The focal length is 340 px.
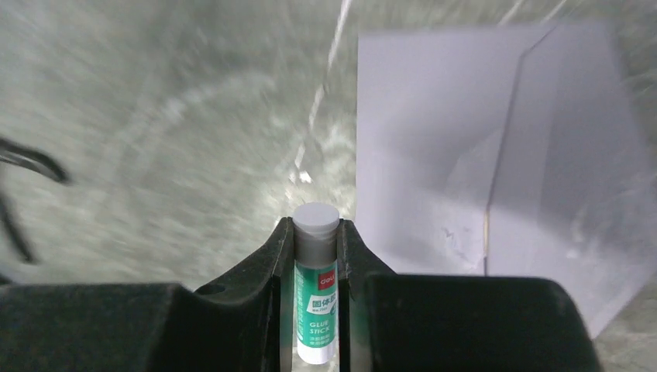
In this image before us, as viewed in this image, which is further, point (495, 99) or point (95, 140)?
point (95, 140)

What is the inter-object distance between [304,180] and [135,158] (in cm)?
15.9

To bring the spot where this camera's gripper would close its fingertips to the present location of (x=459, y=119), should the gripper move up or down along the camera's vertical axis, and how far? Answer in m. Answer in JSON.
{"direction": "up", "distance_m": 0.058}

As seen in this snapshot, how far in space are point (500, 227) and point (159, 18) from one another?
285mm

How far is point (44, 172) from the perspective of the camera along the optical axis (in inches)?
12.73

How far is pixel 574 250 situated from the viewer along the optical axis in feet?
0.650

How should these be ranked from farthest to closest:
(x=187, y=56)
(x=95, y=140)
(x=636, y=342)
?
(x=95, y=140), (x=187, y=56), (x=636, y=342)

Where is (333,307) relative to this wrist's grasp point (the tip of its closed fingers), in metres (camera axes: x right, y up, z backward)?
(0.005, -0.038, -0.005)

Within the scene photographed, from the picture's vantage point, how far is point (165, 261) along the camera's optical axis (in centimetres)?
30.6

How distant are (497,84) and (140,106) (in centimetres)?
26.9

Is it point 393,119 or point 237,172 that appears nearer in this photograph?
point 393,119

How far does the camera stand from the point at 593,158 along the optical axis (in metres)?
0.186

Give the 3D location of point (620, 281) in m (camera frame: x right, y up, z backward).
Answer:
(0.168, -0.057, -0.194)

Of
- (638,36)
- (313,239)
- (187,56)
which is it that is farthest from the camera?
(187,56)

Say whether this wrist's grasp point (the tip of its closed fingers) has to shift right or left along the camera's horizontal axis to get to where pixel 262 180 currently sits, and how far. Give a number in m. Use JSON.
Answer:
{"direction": "left", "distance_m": 0.049}

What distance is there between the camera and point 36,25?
0.964ft

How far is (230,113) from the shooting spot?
25.2 centimetres

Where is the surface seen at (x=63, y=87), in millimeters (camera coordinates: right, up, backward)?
(-244, 87, -300)

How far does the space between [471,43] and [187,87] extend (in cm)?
20.4

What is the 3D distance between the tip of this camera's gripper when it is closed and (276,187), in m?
0.112

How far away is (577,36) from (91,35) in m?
0.350

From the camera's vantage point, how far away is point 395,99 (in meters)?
0.212

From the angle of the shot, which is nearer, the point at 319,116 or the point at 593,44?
the point at 593,44

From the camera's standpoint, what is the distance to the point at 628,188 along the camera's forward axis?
0.604ft

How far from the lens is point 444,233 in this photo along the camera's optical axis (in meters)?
0.219

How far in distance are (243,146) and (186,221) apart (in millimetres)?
91

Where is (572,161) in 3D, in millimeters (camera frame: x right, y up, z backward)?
(135, 13, -189)
